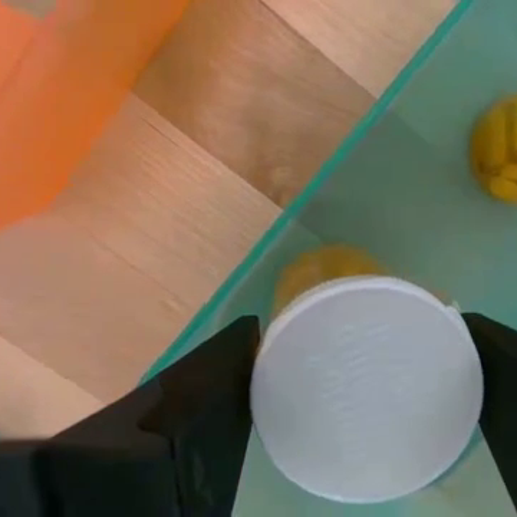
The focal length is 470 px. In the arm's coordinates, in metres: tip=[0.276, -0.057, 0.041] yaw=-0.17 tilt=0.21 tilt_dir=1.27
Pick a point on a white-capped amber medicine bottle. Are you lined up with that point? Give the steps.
White-capped amber medicine bottle: at (366, 387)
Going straight down, the gripper lands at: (365, 337)
Gap right in the picture ≈ -0.004 m
Gap up in the picture ≈ 0.001 m
Picture right, in the arm's axes = (cos(yaw), sin(yaw)) = (cos(-0.17), sin(-0.17)) = (0.986, -0.169)
Picture up, in the arm's axes = (-sin(yaw), cos(yaw)) = (0.169, 0.986)
Move = gap right × picture right + gap up × picture up = -0.004 × (0.986, -0.169) + 0.001 × (0.169, 0.986) = (-0.004, 0.002) m
New position = tip + move = (0.276, -0.057) + (-0.004, 0.002) = (0.272, -0.055) m
Length of the move = √((-0.004)² + 0.002²) = 0.004 m
Lined up (within 0.02 m)? 0.004 < 0.02, so yes
